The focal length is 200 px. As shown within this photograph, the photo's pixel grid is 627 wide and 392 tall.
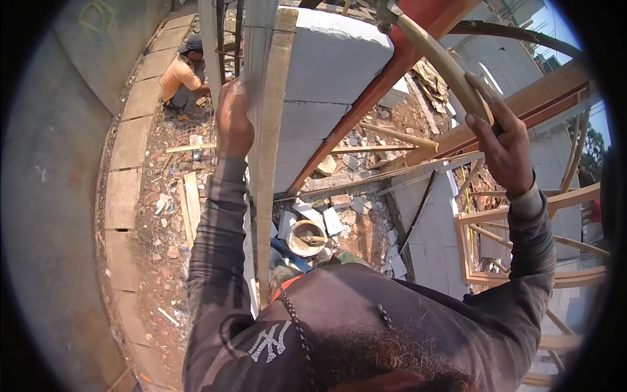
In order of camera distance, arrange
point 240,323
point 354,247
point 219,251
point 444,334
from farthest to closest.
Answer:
point 354,247, point 219,251, point 240,323, point 444,334

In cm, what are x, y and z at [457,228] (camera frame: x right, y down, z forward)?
(98.7, 20.7, 106.9)

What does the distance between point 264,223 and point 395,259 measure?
167.0 centimetres

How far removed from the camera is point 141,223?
1336mm

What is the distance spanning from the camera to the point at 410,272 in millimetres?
1649

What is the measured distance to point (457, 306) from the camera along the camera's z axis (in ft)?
0.67

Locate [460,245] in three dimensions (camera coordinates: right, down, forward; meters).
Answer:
(1.028, 0.328, 1.054)

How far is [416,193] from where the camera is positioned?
4.496ft

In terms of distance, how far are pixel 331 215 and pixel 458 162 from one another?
3.472ft

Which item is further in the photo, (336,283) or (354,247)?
(354,247)

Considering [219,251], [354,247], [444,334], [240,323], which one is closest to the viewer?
[444,334]

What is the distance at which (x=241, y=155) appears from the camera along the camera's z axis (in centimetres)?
32.2

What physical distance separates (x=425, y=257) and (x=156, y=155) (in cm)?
260.8

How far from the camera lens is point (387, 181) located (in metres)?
1.72

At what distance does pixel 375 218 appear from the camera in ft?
5.58

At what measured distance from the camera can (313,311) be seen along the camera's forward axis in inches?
10.06

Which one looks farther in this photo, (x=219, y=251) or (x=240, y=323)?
(x=219, y=251)

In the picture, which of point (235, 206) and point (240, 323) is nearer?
point (240, 323)

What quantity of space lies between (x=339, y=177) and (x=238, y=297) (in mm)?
1330

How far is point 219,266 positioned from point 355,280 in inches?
9.71

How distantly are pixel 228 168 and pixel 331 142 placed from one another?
400 millimetres

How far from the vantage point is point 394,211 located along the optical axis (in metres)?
1.70

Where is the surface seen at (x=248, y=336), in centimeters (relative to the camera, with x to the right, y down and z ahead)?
(-8.8, 20.1, 23.0)
